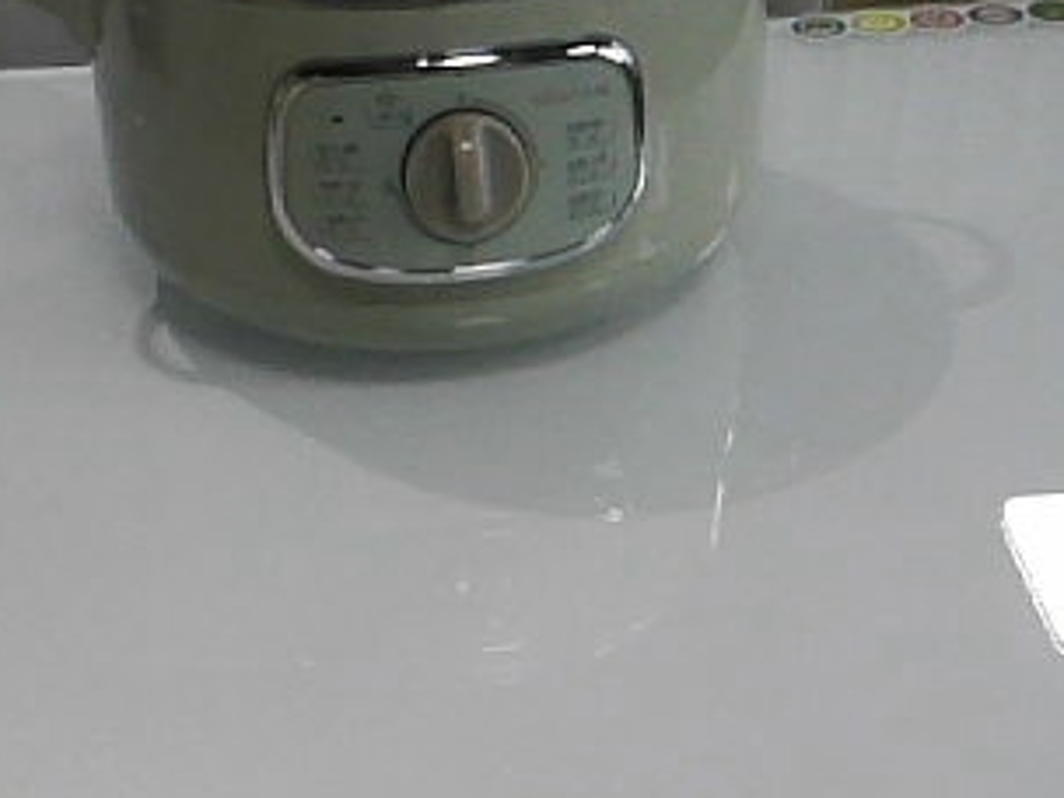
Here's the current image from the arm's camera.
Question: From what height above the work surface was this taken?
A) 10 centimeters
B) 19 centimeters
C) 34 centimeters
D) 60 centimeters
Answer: C

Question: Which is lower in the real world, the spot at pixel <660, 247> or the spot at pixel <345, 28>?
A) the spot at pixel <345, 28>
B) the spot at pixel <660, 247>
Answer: B

